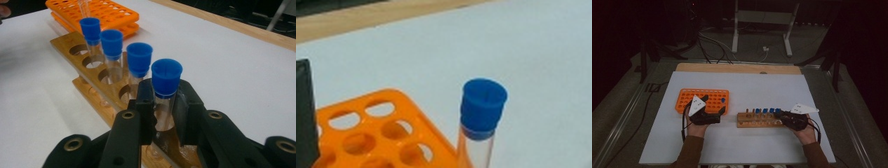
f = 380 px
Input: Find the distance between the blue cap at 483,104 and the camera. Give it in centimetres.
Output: 13.2
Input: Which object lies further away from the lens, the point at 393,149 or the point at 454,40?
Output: point at 454,40
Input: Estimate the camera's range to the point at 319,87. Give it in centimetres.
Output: 32.8
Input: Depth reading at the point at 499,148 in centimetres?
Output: 28.1
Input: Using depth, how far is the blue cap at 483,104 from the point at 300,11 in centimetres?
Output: 185.5
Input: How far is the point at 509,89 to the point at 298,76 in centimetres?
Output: 27.5
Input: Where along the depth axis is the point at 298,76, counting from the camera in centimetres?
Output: 8.1
